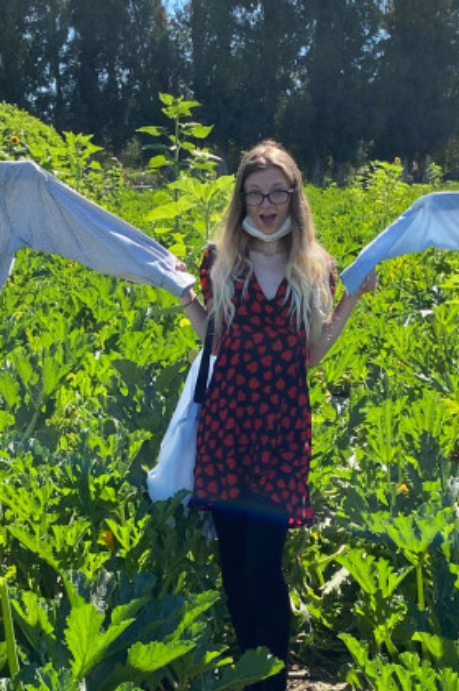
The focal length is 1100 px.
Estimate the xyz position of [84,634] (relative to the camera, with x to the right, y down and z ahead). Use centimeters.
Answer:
(-24, 47, 179)

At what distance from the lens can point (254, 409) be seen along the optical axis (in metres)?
2.68

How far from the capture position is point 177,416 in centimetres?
282

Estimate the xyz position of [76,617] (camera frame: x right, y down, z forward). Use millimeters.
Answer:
(-251, 445, 1794)

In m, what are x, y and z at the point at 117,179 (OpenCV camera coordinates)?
(-1.53, -2.26, 15.03)

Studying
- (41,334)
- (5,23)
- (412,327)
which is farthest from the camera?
(5,23)

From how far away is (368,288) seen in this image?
9.57 feet

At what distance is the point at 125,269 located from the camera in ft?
8.76

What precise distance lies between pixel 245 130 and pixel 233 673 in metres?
32.3

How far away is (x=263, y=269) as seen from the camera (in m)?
2.73

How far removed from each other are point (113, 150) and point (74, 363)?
3024 centimetres

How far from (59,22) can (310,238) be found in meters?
32.7

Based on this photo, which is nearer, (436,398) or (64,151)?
(436,398)

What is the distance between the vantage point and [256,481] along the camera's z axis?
2.65m

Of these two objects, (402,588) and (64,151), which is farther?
(64,151)

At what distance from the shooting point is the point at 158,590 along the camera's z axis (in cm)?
286

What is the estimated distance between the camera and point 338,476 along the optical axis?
3.46m

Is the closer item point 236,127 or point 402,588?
point 402,588

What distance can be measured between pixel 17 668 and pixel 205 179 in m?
5.36

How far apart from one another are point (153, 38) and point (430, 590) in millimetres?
33055

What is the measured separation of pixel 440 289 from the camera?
7255 mm

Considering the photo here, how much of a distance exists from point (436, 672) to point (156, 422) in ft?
5.23

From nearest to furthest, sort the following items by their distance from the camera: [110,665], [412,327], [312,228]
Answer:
[110,665] → [312,228] → [412,327]
